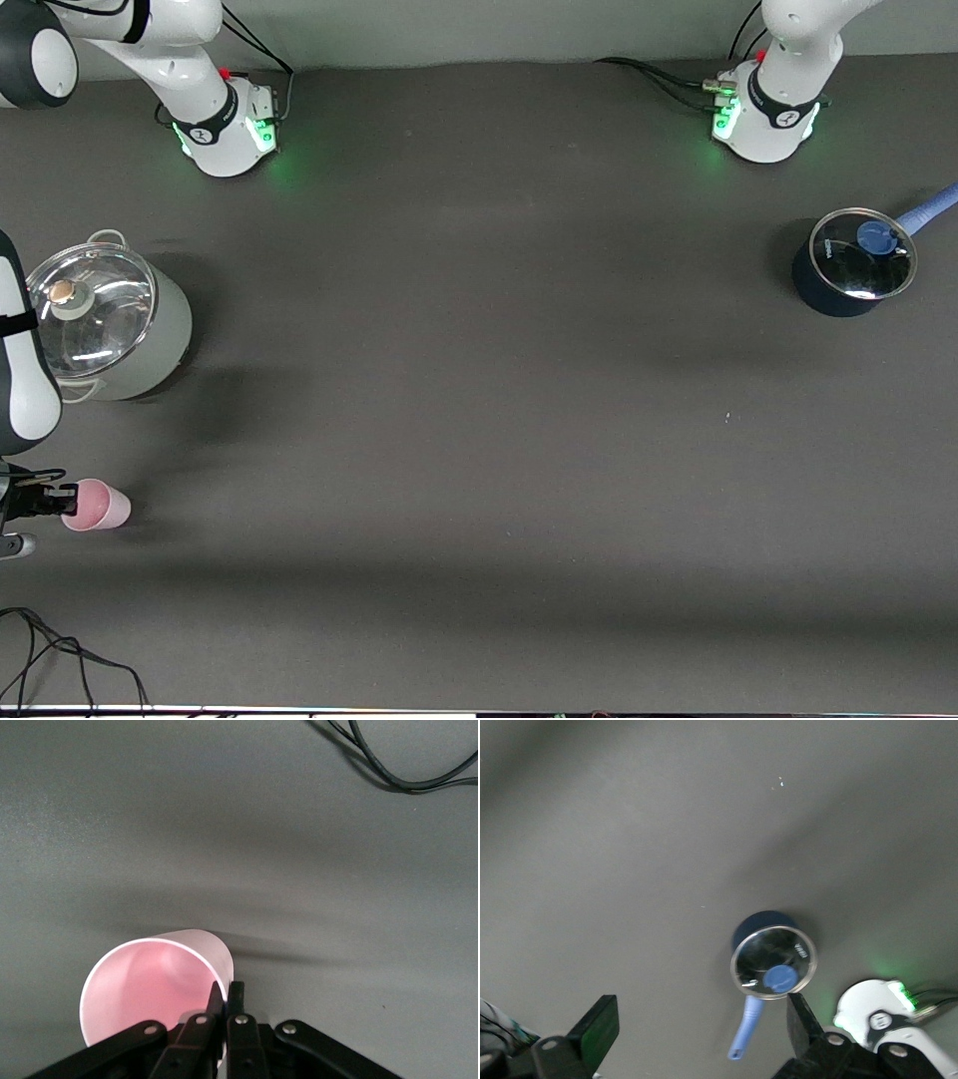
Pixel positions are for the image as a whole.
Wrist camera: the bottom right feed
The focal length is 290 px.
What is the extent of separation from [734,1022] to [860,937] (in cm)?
36.9

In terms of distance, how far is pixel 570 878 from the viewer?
0.57 m

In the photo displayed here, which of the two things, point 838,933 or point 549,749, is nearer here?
point 549,749

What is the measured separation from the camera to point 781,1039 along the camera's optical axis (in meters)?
0.76

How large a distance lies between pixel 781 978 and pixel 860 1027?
0.907 ft

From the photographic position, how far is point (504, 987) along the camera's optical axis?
65.0 cm

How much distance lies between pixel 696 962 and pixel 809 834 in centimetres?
36.5

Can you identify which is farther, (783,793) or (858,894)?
(858,894)

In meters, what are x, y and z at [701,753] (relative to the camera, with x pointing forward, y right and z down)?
(0.504, -0.035, -0.261)

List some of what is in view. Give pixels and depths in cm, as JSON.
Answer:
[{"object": "blue saucepan", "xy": [773, 957], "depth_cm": 59.7}]

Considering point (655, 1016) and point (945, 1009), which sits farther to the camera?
point (945, 1009)

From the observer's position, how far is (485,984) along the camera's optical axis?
2.111 ft

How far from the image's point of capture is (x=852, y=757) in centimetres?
52.2

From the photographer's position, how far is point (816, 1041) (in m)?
0.11

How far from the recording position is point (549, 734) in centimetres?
47.9

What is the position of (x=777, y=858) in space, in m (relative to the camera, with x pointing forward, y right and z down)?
(0.582, 0.113, -0.088)

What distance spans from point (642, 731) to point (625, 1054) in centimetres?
74.0

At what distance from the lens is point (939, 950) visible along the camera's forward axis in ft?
2.26
